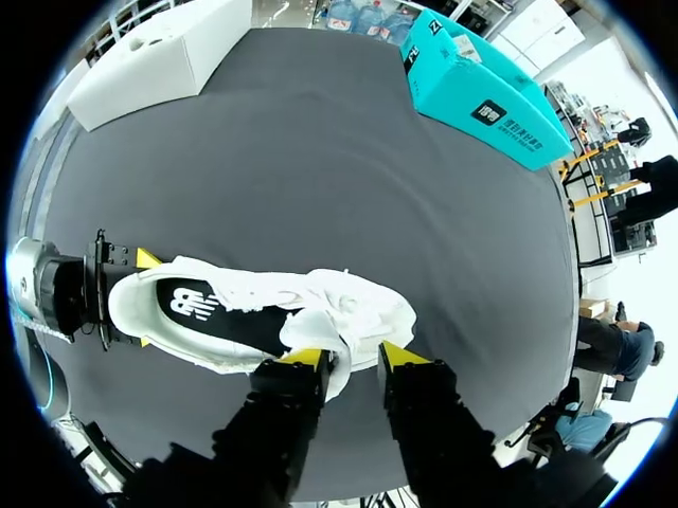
Query: How far into the scene is the spot at <444, 292>, counting from the camera?
Result: Along the camera's viewing axis, the spot at <444, 292> is 29 cm out.
Query: For this image, determine the depth of the spot at <254, 121>.
Result: The scene depth at the spot at <254, 121> is 25 cm.
Query: I'd like the distance from the camera to the spot at <307, 209>.
Result: The camera is separated from the spot at <307, 209> by 26 cm.
Query: Need depth of the spot at <428, 346> from the camera.
Result: The spot at <428, 346> lies at roughly 27 cm from the camera.
